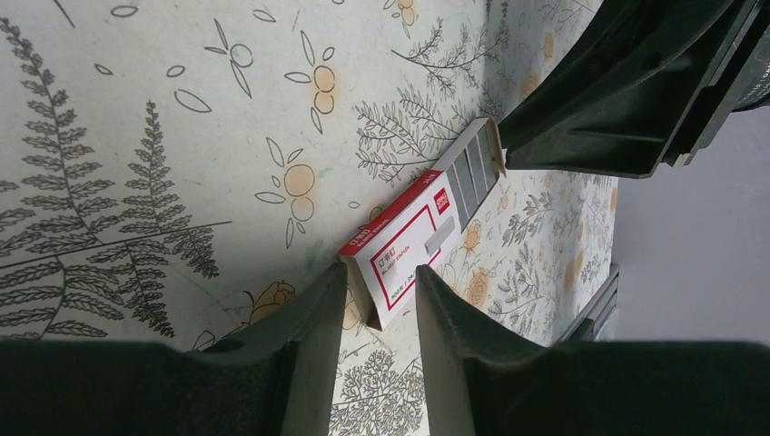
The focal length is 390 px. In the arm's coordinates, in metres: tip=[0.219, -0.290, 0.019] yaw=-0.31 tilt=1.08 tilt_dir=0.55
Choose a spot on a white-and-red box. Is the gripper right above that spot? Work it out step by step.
White-and-red box: at (409, 236)
Spot straight below the gripper: (376, 270)
Error right in the image: about 0.021 m
Error up in the image: about 0.010 m
Image right, in the arm's axes = (cos(yaw), sin(yaw)) = (cos(-0.31), sin(-0.31)) = (0.952, -0.305)
Image up, in the arm's axes = (-sin(yaw), cos(yaw)) = (0.305, 0.952)
Move = error right * image right + error up * image up = 0.021 * (0.952, -0.305) + 0.010 * (0.305, 0.952) = (0.023, 0.003) m
Goal = tip + move = (0.219, -0.290) + (0.023, 0.003) = (0.242, -0.287) m
Distance to move = sqrt(0.023^2 + 0.003^2) = 0.023 m
Lined up (within 0.02 m)? 0.023 >= 0.02, so no
